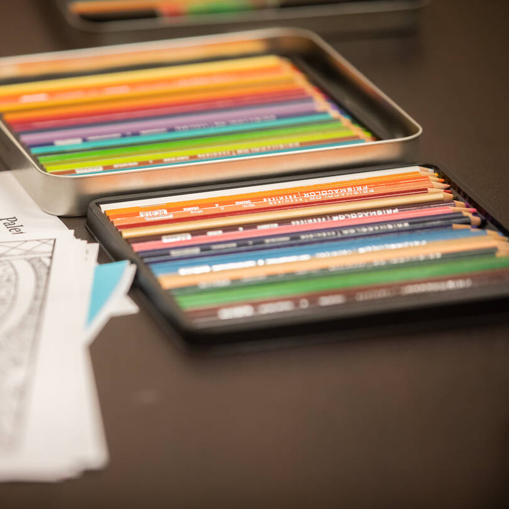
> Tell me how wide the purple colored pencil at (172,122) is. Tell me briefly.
Best guess: 8 mm.
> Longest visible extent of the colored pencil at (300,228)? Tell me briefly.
Probably 169 mm.
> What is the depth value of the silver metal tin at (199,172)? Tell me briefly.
Roughly 721 mm from the viewpoint.
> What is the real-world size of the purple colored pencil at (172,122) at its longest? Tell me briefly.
167 mm.
